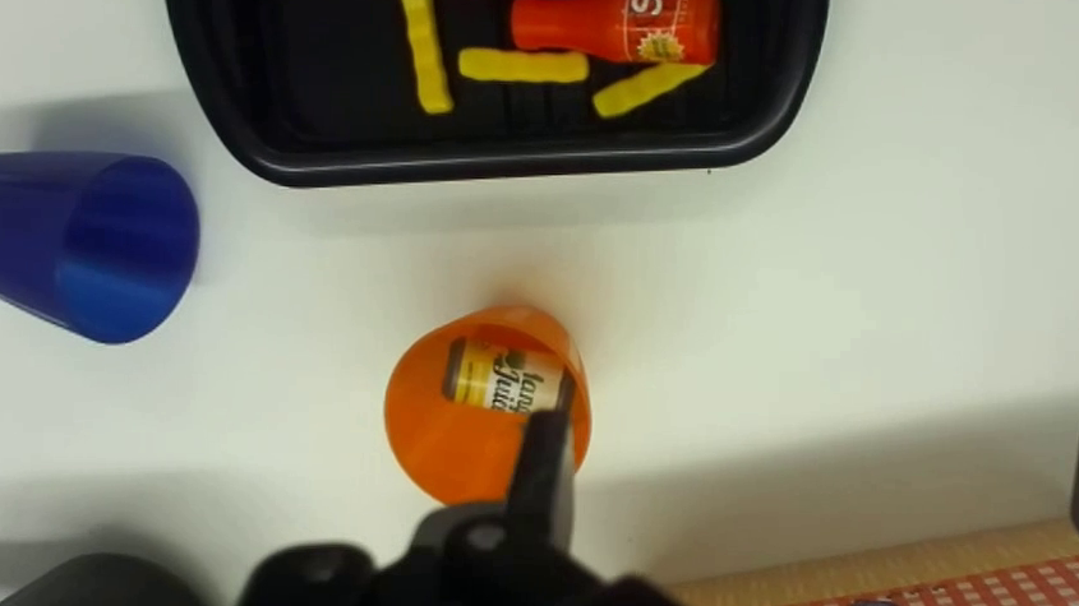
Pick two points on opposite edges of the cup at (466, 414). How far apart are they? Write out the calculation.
Actual size ≈ 8.1 cm
Endpoints: (390, 444), (581, 369)
Apparent size = √((581 − 390)² + (444 − 369)²) = 205 px
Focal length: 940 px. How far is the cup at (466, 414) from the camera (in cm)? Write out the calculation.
Distance = focal length × actual size ÷ apparent size = 940 × 8.1 ÷ 205 = 37.1 cm
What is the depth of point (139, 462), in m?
0.450
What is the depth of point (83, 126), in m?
0.408
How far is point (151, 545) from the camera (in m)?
0.462
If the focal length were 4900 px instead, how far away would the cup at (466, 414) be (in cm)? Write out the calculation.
Distance = focal length × actual size ÷ apparent size = 4900 × 8.1 ÷ 205 = 193.6 cm
